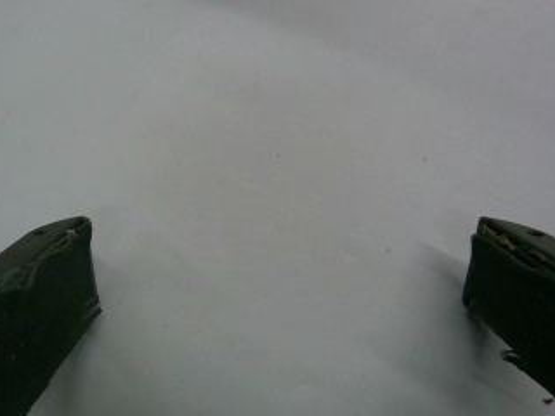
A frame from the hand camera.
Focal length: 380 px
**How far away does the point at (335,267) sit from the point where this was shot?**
10.3cm

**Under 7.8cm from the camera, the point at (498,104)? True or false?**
false

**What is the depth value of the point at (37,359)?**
6.2cm

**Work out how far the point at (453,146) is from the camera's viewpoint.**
12.3cm

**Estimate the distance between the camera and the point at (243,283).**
9.9cm

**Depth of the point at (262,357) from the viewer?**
9.1cm

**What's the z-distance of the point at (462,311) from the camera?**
10.0cm

